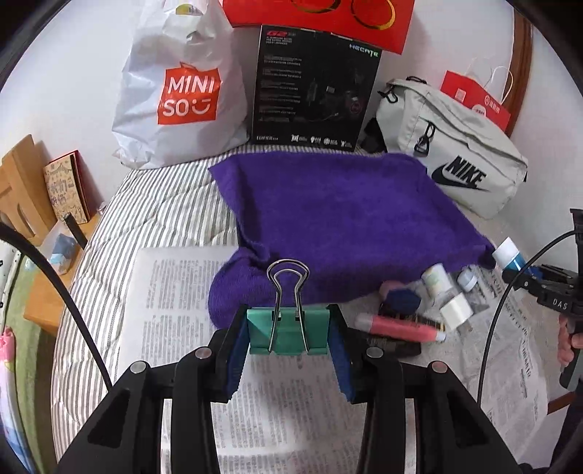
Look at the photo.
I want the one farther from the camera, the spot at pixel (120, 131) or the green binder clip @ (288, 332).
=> the spot at pixel (120, 131)
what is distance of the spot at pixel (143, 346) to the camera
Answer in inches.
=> 5.7 inches
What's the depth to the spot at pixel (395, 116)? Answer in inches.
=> 13.7 inches
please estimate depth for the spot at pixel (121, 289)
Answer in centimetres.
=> 17.6 centimetres
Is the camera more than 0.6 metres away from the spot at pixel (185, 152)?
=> no
